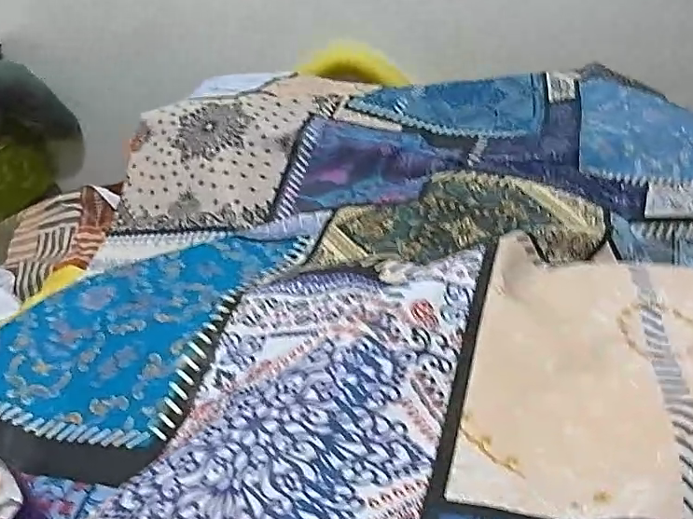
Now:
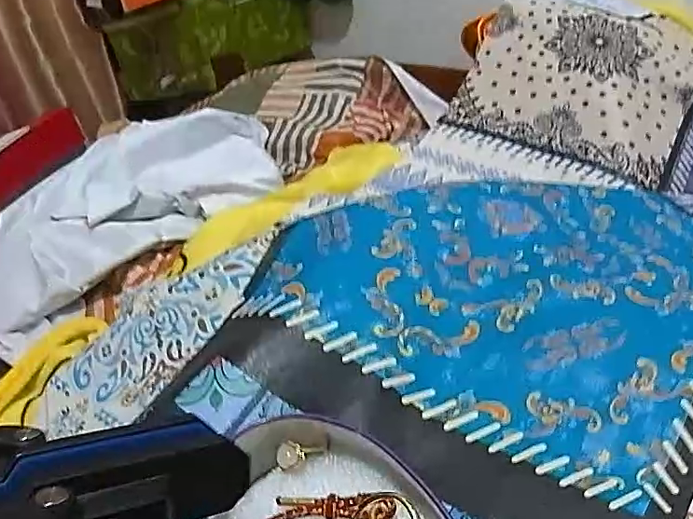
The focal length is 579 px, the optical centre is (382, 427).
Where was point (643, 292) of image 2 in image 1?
[170, 313]
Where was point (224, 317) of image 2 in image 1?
out of view
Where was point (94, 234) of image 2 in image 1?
out of view
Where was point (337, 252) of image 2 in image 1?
out of view
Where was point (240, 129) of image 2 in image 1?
out of view
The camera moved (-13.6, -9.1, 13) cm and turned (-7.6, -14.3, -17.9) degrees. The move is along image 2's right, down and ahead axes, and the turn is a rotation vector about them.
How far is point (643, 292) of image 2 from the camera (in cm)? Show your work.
In image 1: (170, 313)
Lens distortion: too large to triangulate
Depth ≈ 24.8 cm
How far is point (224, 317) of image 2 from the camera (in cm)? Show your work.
In image 1: out of view, so can't triangulate
Depth ≈ 28.1 cm
